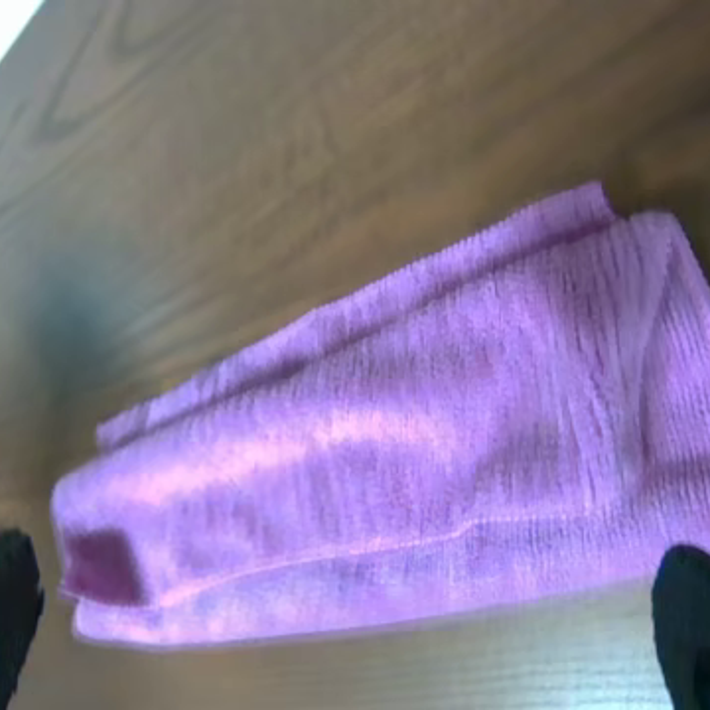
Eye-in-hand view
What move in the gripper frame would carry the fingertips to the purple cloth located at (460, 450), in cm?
right by 3.6 / down by 3.9 / forward by 9.7
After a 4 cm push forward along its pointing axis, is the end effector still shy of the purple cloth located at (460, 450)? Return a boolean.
true
